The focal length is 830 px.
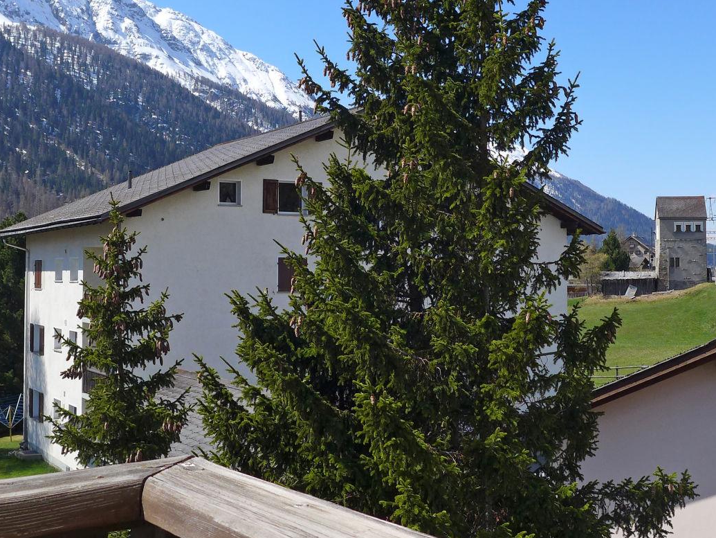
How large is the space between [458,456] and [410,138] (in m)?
3.83

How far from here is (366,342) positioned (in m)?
9.08

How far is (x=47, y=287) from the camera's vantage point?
3030 cm

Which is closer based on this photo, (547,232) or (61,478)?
(61,478)

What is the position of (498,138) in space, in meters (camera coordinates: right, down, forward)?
(1.72, -1.60, 10.03)

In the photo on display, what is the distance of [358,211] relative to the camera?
10614 mm

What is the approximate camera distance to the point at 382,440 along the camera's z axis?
28.2 feet

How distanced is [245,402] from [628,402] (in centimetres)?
563

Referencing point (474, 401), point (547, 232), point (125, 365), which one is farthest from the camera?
point (547, 232)

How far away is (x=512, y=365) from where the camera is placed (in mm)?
8823

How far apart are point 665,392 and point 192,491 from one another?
38.4 ft

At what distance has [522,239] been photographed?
9617mm

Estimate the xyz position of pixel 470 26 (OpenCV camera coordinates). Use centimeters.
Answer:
(138, -296, 998)

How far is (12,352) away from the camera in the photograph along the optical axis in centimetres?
4188

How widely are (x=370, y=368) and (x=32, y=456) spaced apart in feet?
87.6

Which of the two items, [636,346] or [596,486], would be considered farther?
[636,346]

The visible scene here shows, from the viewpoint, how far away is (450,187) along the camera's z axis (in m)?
9.57

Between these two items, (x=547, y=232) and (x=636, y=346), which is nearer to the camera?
(x=547, y=232)

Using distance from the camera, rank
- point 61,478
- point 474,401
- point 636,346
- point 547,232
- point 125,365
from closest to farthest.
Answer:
point 61,478
point 474,401
point 125,365
point 547,232
point 636,346

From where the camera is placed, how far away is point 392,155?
1089 centimetres

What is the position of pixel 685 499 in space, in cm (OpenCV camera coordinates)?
(416, 291, 1048)

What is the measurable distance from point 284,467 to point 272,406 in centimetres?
74

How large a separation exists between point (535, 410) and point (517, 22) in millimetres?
4758
